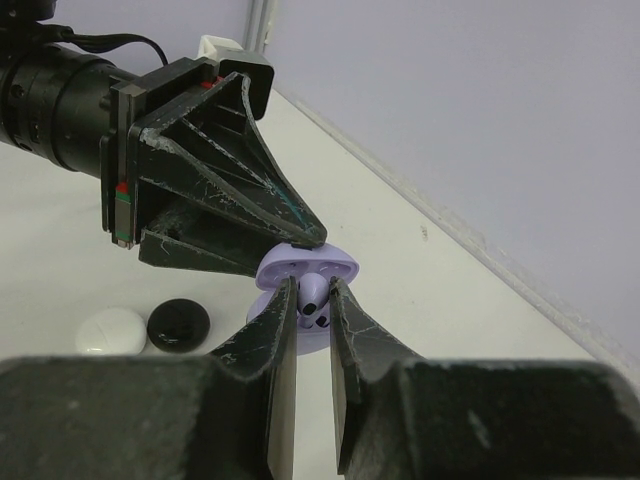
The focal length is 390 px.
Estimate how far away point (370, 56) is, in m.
0.569
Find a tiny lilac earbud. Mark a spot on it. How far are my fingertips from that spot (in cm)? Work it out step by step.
Where the fingertips would meet: pixel (315, 285), depth ~ 14.9 cm
Tiny lilac earbud: pixel (314, 285), depth ~ 15.1 cm
Forward = object depth - fingertip depth = 15.1 - 14.9 = 0.2 cm
Right of the fingertips ~ 0.0 cm
Down from the fingertips ~ 0.0 cm
Distance = sqrt(forward**2 + right**2 + down**2) = sqrt(0.2**2 + 0.0**2 + 0.0**2) = 0.2 cm
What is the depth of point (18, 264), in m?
0.328
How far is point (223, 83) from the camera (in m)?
0.202
